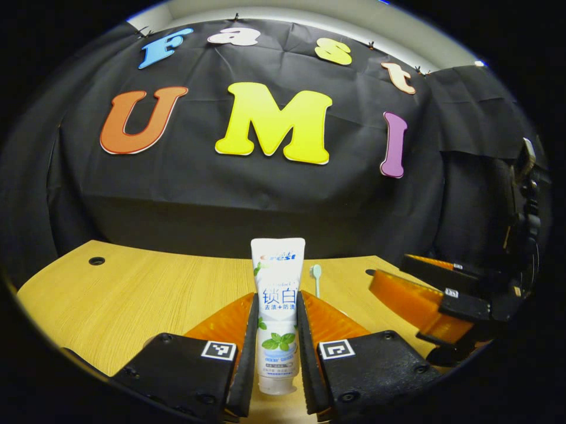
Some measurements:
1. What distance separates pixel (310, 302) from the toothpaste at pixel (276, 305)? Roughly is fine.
25 millimeters
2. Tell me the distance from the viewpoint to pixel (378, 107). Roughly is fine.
585 millimeters
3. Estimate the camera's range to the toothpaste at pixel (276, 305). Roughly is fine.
123 millimeters
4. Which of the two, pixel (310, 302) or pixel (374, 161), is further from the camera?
pixel (374, 161)
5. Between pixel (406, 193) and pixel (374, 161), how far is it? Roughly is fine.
222 millimeters
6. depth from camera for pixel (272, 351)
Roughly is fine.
101 millimeters
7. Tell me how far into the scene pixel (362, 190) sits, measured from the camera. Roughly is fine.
614 millimeters
